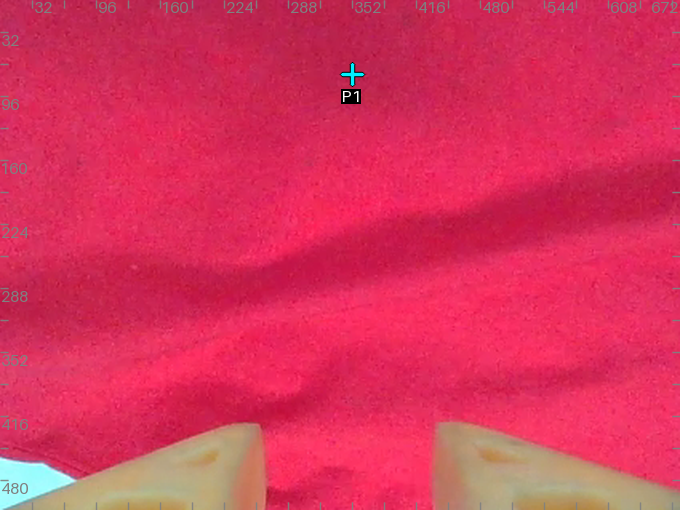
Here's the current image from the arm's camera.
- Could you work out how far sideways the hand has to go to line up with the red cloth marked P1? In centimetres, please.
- 0.2 cm to the right.
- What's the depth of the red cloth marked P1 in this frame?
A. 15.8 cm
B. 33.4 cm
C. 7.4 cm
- A.
